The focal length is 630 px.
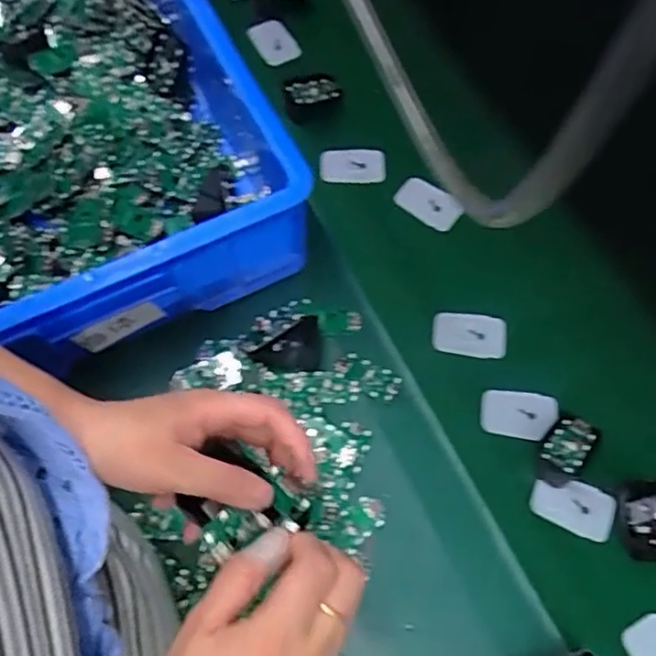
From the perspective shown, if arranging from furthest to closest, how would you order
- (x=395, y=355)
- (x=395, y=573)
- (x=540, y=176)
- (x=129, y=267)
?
(x=395, y=355) → (x=395, y=573) → (x=129, y=267) → (x=540, y=176)

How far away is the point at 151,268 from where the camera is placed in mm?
507

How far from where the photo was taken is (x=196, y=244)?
1.664 ft

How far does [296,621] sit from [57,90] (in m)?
0.649

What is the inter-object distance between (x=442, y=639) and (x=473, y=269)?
1.280 feet

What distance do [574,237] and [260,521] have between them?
53.2 cm

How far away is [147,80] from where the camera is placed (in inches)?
28.02

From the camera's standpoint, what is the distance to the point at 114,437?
0.318 metres

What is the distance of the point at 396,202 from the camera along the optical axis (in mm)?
705

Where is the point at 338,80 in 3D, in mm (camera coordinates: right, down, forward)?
(12, -283, 722)

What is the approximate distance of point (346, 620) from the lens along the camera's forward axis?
298 mm

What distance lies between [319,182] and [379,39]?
0.446m

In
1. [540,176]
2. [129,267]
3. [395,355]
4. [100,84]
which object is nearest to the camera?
[540,176]

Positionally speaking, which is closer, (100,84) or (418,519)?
(418,519)

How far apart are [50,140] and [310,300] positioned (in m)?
0.328

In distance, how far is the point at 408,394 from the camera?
0.604 metres

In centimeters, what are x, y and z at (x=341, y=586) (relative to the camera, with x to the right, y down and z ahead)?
(0.6, 12.2, 29.7)

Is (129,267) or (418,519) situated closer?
(129,267)

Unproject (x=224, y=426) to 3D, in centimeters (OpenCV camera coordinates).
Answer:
(-5.7, 5.4, 34.6)

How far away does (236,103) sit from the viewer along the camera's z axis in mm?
629

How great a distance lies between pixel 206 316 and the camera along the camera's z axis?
627mm

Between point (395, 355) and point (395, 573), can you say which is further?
point (395, 355)

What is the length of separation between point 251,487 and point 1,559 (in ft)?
0.399
